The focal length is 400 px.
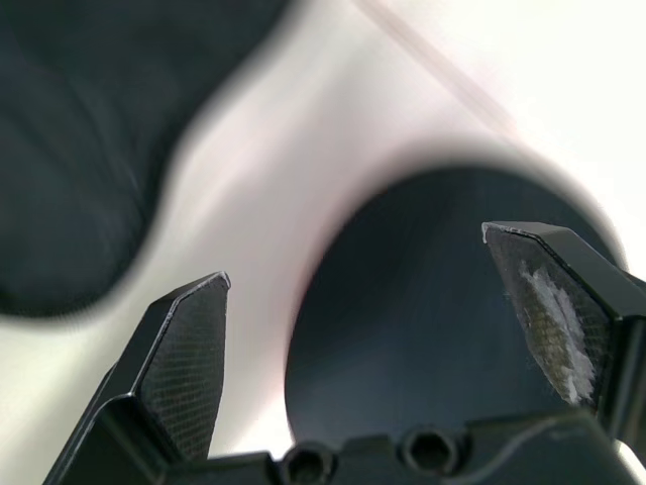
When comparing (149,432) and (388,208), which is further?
(388,208)

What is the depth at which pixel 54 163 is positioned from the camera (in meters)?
0.16

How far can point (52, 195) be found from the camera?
157mm

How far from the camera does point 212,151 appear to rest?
17.5 cm

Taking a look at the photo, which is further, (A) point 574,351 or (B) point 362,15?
(B) point 362,15

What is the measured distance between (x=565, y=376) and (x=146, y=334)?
0.08 m

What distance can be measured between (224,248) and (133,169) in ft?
0.16

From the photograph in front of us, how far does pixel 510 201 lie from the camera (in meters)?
0.19

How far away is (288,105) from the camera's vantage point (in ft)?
0.60

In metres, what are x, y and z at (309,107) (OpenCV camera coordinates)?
(-0.004, -0.062, 0.184)

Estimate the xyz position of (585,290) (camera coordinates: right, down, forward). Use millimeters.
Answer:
(45, 8, 66)

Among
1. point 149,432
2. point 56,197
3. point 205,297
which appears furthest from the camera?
point 56,197

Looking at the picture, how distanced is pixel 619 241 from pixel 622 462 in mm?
199

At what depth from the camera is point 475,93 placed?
199 millimetres

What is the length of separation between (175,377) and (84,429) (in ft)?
0.05

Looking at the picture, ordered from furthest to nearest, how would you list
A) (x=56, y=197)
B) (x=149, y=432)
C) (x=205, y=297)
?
(x=56, y=197) → (x=205, y=297) → (x=149, y=432)

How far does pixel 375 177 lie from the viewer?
0.19 meters

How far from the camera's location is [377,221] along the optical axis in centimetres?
18.2

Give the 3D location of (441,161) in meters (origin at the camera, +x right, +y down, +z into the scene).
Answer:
(0.060, -0.039, 0.193)

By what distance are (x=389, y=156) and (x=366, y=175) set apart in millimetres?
15

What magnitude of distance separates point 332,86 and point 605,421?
0.17m

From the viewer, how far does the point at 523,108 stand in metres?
0.20

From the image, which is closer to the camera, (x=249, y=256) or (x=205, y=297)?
(x=205, y=297)
